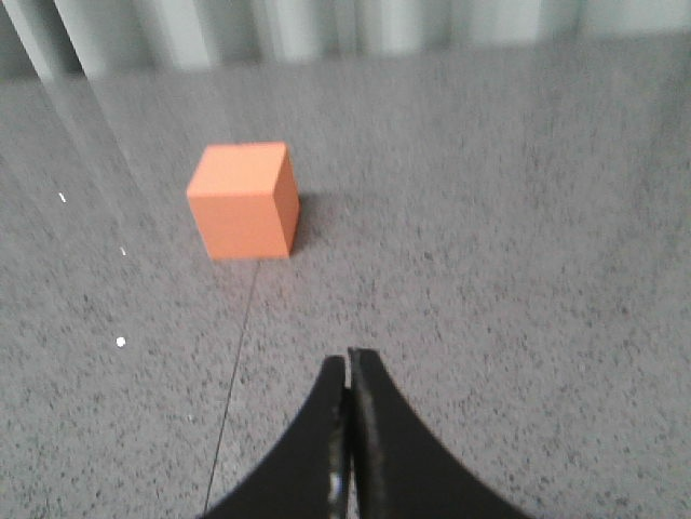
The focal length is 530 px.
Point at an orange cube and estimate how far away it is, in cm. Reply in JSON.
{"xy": [241, 189], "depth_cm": 35.8}
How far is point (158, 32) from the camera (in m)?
0.656
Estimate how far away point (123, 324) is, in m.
0.360
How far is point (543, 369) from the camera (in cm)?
30.6
